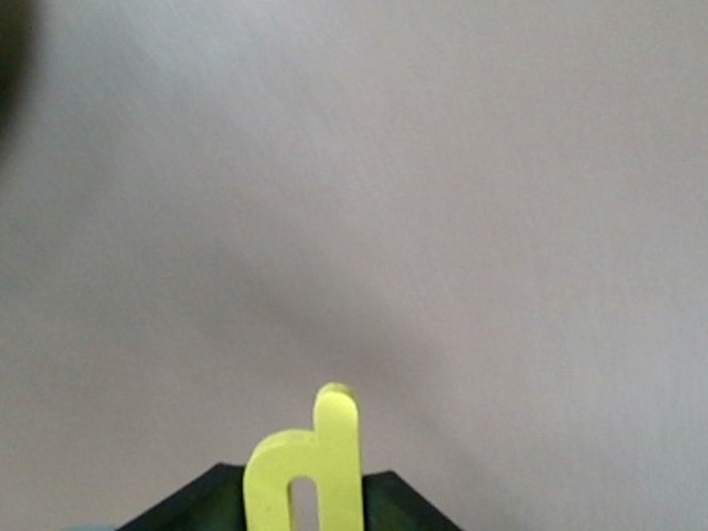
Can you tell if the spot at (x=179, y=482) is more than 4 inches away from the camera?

Yes

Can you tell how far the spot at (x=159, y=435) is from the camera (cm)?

23.5 centimeters

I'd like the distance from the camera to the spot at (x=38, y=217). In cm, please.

23.9 centimeters

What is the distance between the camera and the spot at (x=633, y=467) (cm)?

21.9 centimeters

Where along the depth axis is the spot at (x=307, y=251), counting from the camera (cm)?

23.0 centimeters

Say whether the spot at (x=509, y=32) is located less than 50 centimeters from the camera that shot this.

Yes

